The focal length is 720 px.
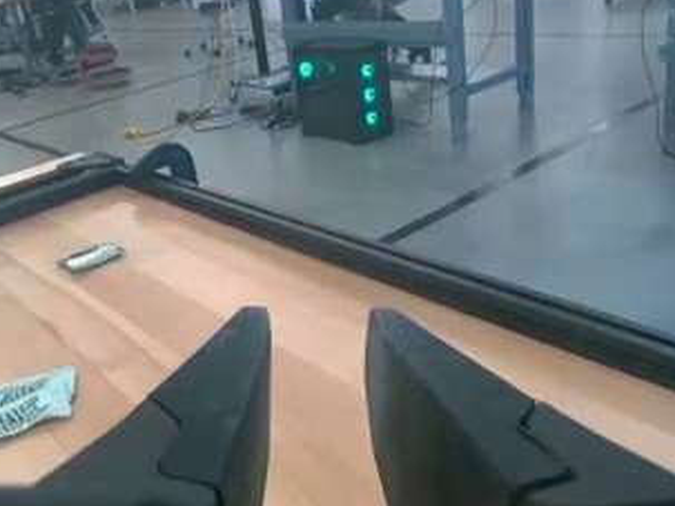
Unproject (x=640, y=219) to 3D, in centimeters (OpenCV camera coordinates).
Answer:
(103.2, -11.9, 263.3)

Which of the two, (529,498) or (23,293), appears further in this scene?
(23,293)

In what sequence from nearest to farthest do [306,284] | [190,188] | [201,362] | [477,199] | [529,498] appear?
1. [529,498]
2. [201,362]
3. [306,284]
4. [190,188]
5. [477,199]

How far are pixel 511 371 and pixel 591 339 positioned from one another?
48 millimetres

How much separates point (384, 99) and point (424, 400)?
3.66 m

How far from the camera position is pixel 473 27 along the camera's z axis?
384.6 centimetres

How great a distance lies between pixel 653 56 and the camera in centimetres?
376.6

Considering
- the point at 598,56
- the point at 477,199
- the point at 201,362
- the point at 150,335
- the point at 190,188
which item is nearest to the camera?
the point at 201,362

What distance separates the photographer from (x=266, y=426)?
9.5 cm

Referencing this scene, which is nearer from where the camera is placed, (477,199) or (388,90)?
(477,199)

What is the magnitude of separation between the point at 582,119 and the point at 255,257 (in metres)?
3.40

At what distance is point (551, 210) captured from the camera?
276.5cm

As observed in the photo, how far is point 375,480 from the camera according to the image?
345mm

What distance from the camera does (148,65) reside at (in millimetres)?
4609

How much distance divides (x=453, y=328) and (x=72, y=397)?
0.24 meters

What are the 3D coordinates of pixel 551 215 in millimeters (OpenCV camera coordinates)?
(760, -140, 2724)

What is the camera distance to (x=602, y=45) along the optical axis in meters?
4.08

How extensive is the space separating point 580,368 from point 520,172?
2.84 meters

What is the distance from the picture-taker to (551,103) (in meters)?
3.94

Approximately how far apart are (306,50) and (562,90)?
1.43 meters

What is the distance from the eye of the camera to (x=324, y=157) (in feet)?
11.95

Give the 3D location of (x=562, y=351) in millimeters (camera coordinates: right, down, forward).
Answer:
(124, 55, 427)
